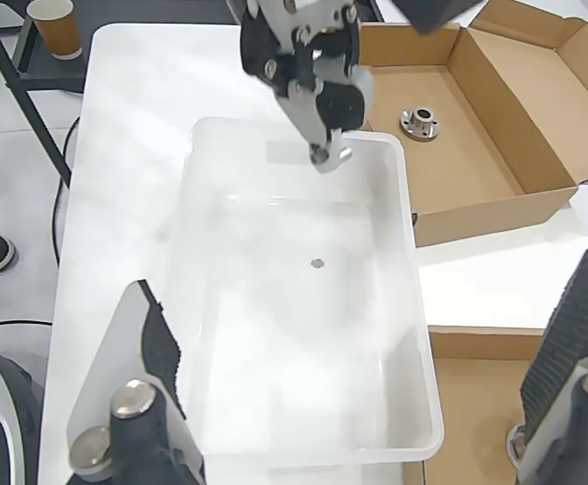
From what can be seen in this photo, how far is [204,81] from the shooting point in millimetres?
555

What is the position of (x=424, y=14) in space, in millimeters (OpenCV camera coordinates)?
(57, -103, 180)

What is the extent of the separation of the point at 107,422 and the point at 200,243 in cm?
35.5

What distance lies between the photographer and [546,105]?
50.6cm

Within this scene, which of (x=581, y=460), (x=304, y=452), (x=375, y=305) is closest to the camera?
(x=581, y=460)

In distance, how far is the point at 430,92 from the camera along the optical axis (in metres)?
0.574

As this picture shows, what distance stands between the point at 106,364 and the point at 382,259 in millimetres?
346

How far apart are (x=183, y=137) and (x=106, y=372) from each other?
0.444 m

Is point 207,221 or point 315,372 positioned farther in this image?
point 207,221

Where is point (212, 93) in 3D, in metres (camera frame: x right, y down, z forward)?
(-0.103, -0.182, 0.544)

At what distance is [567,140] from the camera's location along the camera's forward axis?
1.548ft

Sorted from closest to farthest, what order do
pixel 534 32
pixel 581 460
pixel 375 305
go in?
pixel 581 460, pixel 375 305, pixel 534 32

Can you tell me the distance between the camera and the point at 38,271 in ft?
3.899

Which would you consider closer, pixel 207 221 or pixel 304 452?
pixel 304 452

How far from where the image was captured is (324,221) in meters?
0.458

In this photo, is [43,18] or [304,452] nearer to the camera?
[304,452]

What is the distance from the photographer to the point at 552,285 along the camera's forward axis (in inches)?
16.71

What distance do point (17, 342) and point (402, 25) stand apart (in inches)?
42.81

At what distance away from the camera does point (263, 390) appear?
36.9cm

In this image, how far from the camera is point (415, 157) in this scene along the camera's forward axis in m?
0.512

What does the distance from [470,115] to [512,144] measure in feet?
0.268

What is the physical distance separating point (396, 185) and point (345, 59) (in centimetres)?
13.3

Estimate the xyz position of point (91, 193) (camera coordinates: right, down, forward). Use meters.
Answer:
(-0.200, -0.046, 0.458)
